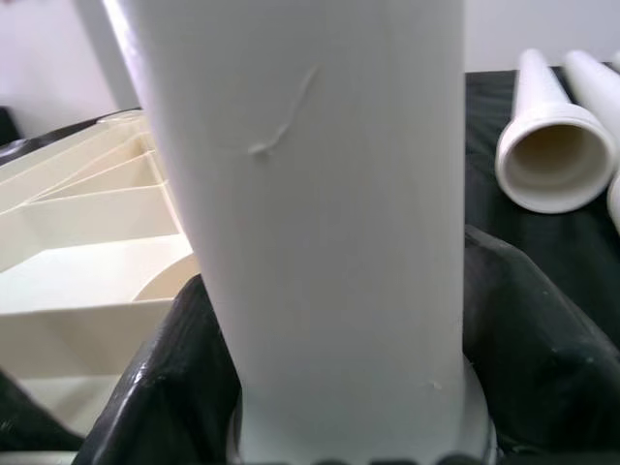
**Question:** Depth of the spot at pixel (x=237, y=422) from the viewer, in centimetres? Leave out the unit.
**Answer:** 6.2

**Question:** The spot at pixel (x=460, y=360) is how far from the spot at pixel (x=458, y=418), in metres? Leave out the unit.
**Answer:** 0.009

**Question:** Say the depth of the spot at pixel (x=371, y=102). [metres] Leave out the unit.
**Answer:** 0.052

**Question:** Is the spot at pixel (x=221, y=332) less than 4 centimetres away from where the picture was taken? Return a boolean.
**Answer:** false

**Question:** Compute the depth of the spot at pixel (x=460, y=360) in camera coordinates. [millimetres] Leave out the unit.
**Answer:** 62

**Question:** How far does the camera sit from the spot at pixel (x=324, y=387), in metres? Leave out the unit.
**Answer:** 0.057

